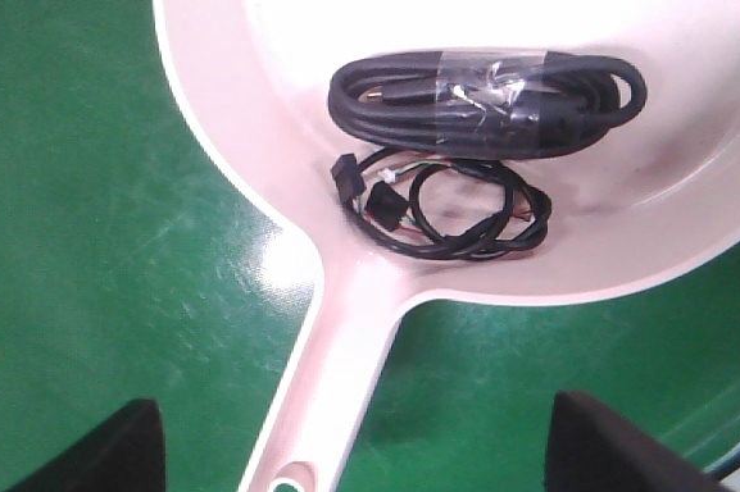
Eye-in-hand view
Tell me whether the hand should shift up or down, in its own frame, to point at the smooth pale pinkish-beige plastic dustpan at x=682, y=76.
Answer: Go up.
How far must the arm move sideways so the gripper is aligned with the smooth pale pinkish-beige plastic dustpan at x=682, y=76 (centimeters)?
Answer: Best guess: 11 centimeters to the right.
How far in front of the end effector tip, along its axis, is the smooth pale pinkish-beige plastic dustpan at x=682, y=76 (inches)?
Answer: Close to 5 inches.
